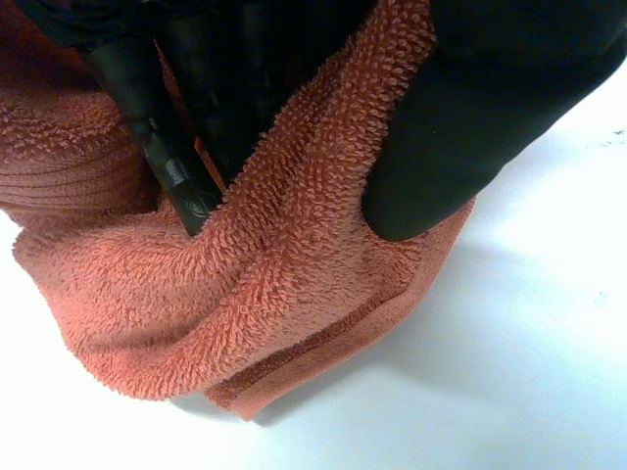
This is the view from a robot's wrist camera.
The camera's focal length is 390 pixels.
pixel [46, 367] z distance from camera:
0.249 m
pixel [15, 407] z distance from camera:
0.241 m
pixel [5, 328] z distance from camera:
0.281 m
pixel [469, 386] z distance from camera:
0.170 m
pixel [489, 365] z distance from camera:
0.172 m
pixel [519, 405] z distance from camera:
0.162 m
